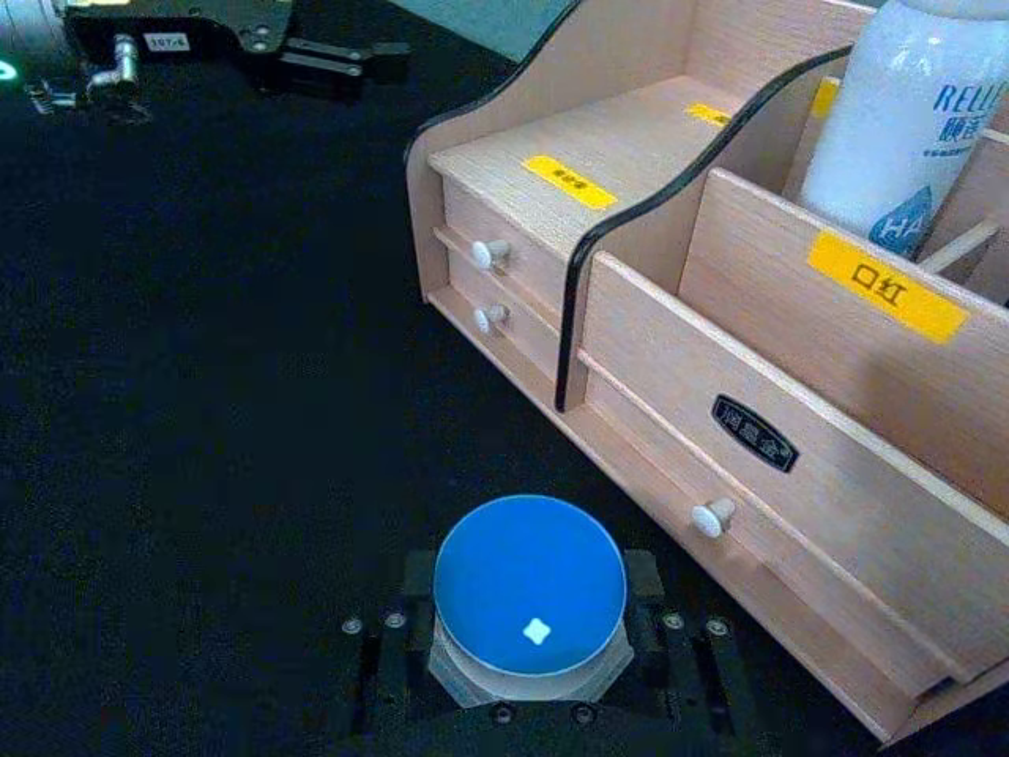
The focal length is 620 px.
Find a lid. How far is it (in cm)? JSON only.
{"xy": [530, 584], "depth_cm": 15.3}
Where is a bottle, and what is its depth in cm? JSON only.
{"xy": [926, 82], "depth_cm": 17.4}
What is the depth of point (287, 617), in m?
0.221
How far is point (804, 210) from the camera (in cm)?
21.0
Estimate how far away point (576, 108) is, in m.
0.320
